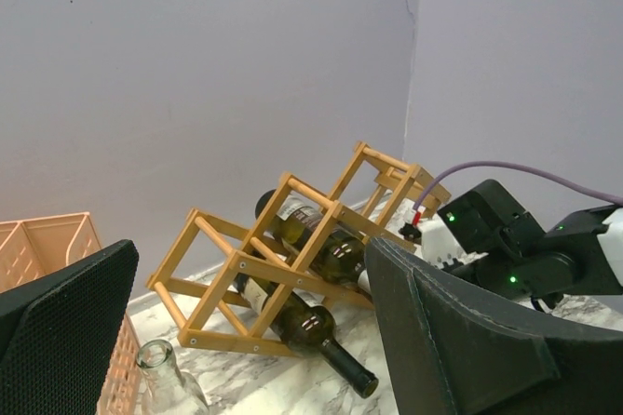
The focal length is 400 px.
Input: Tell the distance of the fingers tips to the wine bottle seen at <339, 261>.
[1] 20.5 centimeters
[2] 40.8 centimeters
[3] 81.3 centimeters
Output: 2
